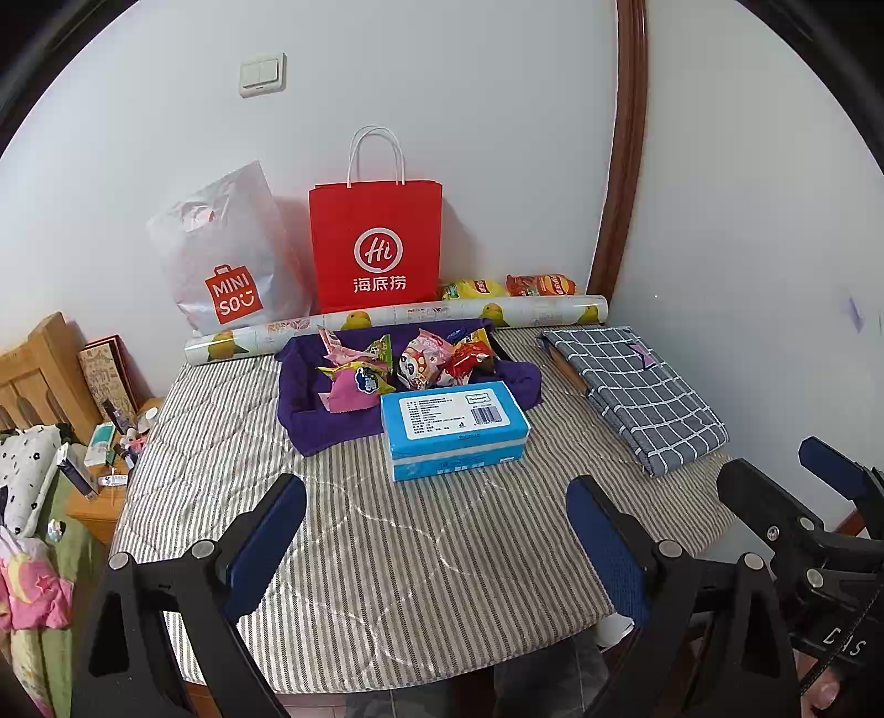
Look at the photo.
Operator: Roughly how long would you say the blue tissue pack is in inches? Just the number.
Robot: 6.2
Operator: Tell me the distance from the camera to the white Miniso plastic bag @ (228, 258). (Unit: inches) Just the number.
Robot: 17.7
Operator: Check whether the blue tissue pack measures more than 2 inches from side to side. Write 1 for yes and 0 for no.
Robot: 1
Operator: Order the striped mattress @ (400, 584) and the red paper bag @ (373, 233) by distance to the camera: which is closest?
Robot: striped mattress
